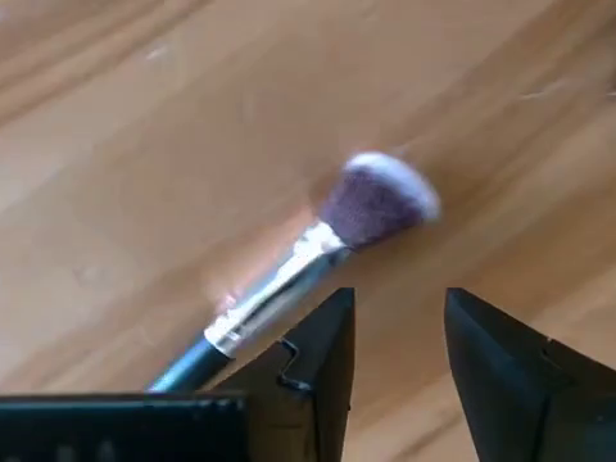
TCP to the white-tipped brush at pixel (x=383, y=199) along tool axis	0.017 metres.
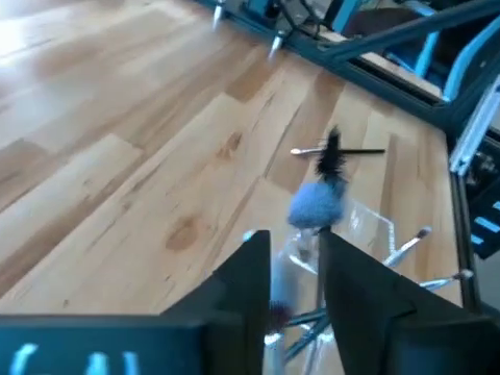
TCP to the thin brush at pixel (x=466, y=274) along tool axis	0.198 metres.
